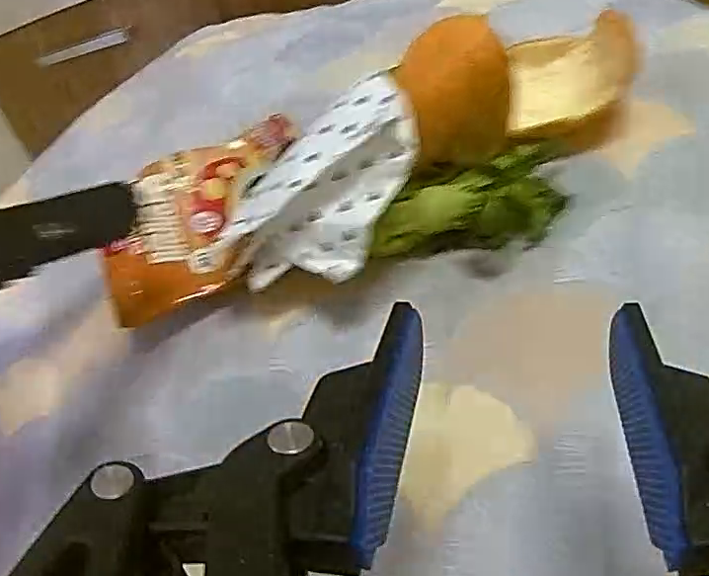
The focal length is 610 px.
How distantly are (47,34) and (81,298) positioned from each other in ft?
1.306

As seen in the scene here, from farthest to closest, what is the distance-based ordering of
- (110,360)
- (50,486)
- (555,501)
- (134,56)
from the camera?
1. (134,56)
2. (110,360)
3. (50,486)
4. (555,501)

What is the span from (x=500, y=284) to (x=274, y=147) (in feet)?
0.414

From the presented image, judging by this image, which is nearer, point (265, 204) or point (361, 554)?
point (361, 554)

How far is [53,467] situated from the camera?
22.2cm

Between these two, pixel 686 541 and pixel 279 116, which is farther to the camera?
pixel 279 116

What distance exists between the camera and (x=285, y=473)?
0.080m

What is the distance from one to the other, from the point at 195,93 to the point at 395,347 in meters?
0.307

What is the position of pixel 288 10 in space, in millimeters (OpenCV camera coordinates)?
(-60, -209, 437)

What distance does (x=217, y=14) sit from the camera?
17.99 inches

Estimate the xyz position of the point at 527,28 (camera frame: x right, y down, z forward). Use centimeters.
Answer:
(8.9, -13.8, 29.3)

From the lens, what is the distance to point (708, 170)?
19.8cm

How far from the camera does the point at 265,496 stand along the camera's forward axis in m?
0.076

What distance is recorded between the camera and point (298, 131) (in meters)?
0.301

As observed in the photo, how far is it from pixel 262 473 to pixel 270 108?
0.275 m

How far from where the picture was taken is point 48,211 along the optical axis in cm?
16.7

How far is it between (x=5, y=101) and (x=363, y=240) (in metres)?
0.661

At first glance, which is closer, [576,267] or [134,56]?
[576,267]

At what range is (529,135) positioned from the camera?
0.743 feet

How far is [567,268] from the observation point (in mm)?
198

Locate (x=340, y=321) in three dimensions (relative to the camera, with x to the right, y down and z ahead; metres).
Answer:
(-0.005, 0.012, 0.219)

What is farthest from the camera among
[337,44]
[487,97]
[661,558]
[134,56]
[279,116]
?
[134,56]

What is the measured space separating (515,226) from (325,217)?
6.6 cm
